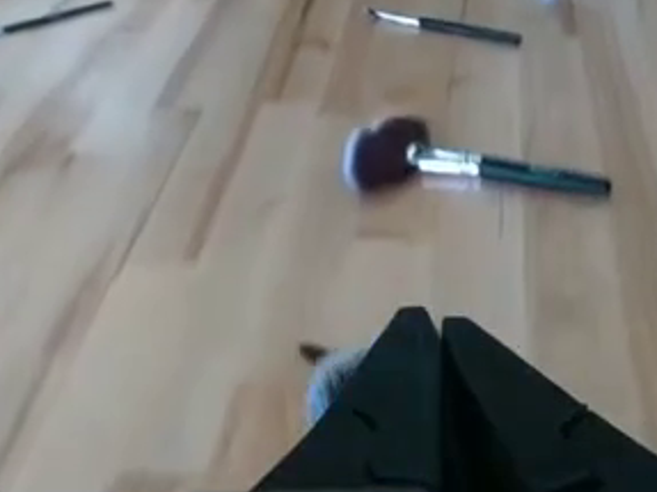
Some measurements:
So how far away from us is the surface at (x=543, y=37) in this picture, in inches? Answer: approximately 20.1 inches
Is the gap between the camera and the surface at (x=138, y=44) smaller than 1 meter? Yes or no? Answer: yes
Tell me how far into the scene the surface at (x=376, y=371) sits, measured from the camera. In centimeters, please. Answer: approximately 8.5 centimeters
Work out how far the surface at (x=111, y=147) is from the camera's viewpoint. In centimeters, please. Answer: approximately 51.5 centimeters
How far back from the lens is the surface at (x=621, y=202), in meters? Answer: approximately 0.375 meters
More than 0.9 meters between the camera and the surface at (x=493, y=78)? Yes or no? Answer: no
